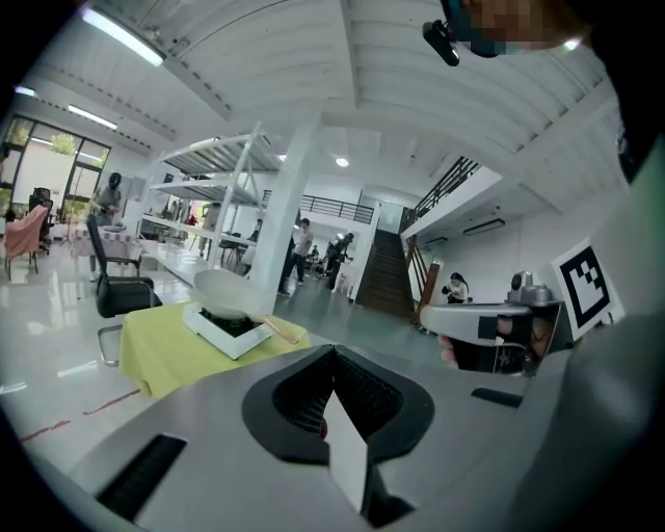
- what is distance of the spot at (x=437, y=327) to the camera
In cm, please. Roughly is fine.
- 13 centimeters
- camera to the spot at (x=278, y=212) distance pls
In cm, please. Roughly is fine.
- 136 centimeters
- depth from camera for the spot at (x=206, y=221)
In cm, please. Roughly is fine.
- 329 centimeters
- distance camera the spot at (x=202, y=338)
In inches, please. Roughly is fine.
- 18 inches
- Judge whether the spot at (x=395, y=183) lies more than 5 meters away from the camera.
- yes
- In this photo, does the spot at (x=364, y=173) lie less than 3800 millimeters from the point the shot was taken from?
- no
